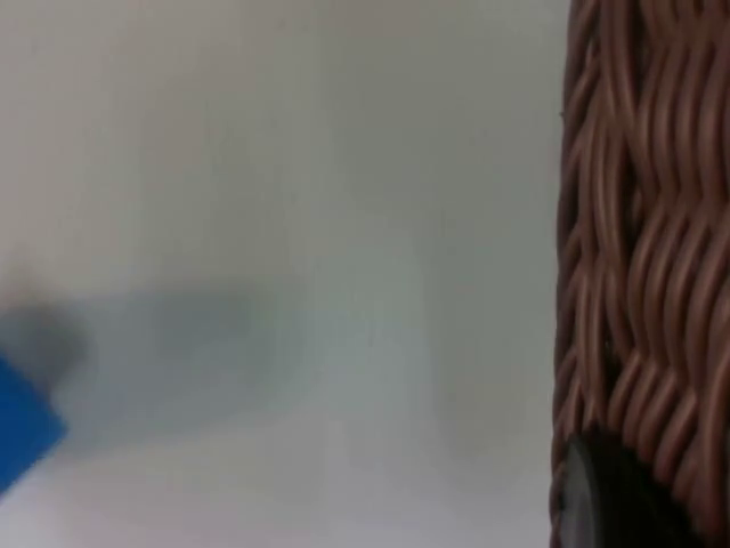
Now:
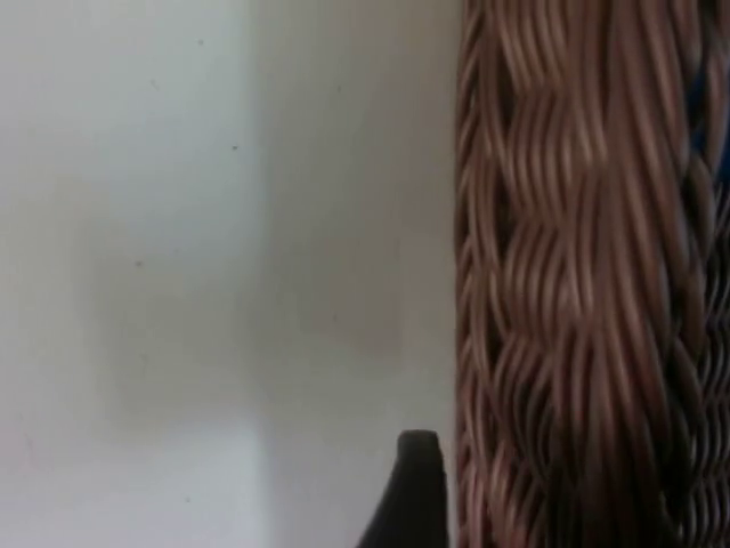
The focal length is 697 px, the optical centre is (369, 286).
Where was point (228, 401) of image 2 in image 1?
[314, 158]
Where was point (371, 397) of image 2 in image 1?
[403, 183]
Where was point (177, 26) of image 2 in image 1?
out of view
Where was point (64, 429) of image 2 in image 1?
[216, 148]
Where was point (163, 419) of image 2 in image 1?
[274, 159]
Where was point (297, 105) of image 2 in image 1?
out of view
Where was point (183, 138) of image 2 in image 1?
out of view
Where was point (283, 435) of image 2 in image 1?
[346, 193]
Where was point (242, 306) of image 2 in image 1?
[327, 94]
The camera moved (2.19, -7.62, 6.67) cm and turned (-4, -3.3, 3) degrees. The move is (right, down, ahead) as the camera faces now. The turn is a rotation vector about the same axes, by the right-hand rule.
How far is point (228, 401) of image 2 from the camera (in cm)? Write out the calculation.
Match in image 1: (314, 158)
Lens distortion: small
With the camera's turn undone = (314, 158) rotated by (4, 3.3, -3) degrees = (346, 110)
Disparity in y = 110 - 401 = -291 px
Pixels from centre = 110 - 286 = -176 px
Depth = (focal length · move down - pixels from centre · move ahead) / disparity = (697 · (-7.62) - (-176) · 6.67) / (-291) = (-5311.14 - (-1173.92)) / (-291) = -4137.22 / (-291) = 14.2 cm
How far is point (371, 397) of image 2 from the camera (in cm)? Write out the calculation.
Match in image 1: (403, 183)
Lens distortion: small
With the camera's turn undone = (403, 183) rotated by (4, 3.3, -3) degrees = (437, 129)
Disparity in y = 129 - 397 = -268 px
Pixels from centre = 129 - 286 = -157 px
Depth = (focal length · move down - pixels from centre · move ahead) / disparity = (697 · (-7.62) - (-157) · 6.67) / (-268) = (-5311.14 - (-1047.19)) / (-268) = -4263.95 / (-268) = 15.9 cm
